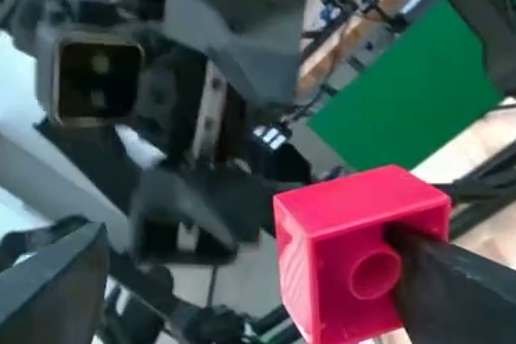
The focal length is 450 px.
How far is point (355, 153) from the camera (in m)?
1.656
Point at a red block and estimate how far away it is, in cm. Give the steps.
Location: (354, 255)
Edges: (348, 175), (386, 332)
Apparent size = √((386 − 348)² + (332 − 175)²) = 162 px
Physical size ≈ 3.6 cm
Depth = focal length × physical size / apparent size = 450 × 3.6 / 162 = 10.0 cm
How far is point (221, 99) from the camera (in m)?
0.220
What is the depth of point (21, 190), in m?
4.403
